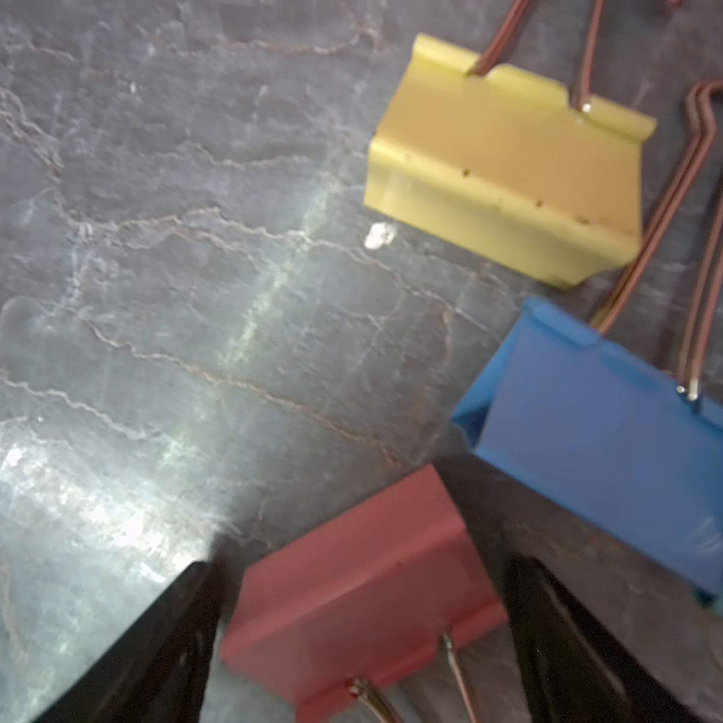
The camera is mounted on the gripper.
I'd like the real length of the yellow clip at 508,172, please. Roughly 5.1 cm.
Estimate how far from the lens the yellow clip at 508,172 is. It's 7.6 cm away.
